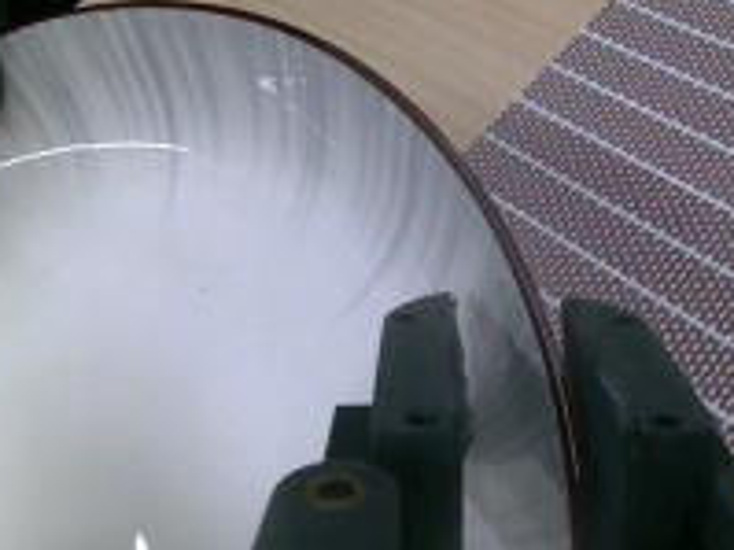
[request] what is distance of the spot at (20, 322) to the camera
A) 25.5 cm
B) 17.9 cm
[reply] B
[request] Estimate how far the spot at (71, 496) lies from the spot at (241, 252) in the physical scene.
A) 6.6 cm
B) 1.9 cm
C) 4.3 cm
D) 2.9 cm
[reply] A
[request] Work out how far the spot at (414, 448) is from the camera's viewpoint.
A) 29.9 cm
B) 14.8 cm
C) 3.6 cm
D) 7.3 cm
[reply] D
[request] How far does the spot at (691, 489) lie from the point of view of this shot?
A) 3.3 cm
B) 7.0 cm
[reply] B
